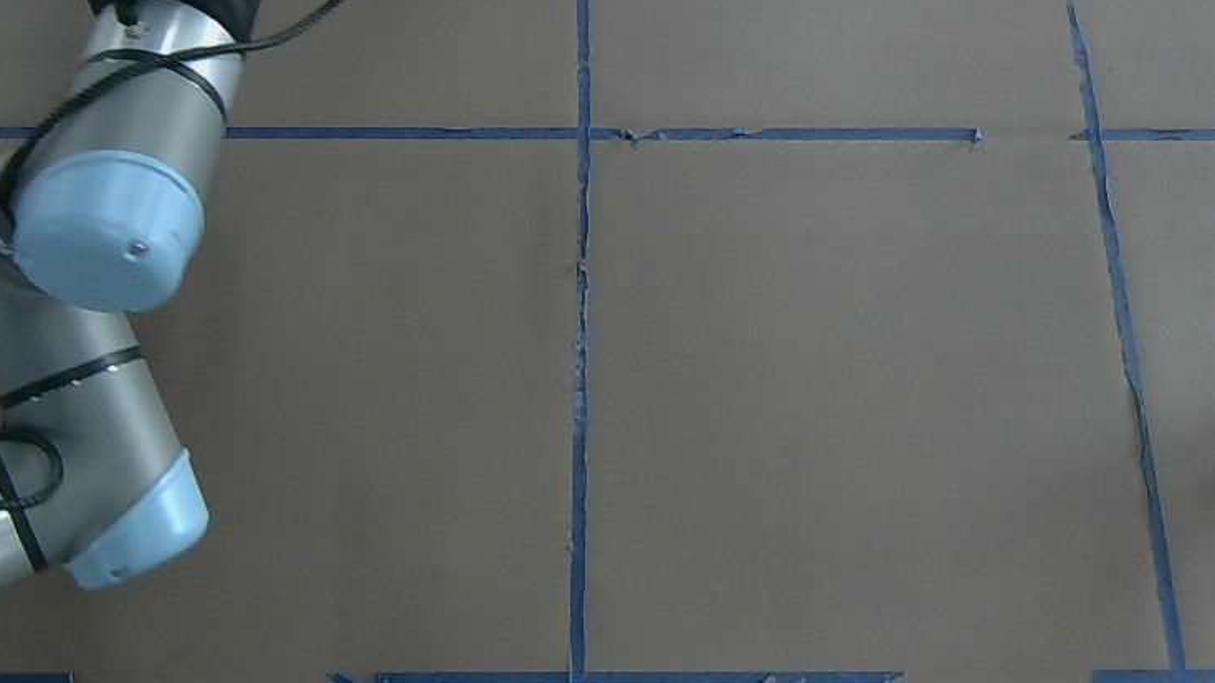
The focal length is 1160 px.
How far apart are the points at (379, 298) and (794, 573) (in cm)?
35.4
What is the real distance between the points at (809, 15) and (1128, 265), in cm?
31.2
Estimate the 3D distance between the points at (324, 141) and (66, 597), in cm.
36.9
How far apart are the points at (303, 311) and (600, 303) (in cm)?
21.8
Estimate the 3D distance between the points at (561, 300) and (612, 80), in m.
0.191
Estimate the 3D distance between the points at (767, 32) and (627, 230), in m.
0.208
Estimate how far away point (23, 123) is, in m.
0.897
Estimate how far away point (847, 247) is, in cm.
86.5
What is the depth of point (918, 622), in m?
0.770
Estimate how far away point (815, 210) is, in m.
0.878
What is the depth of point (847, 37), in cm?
93.2
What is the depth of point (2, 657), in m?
0.759
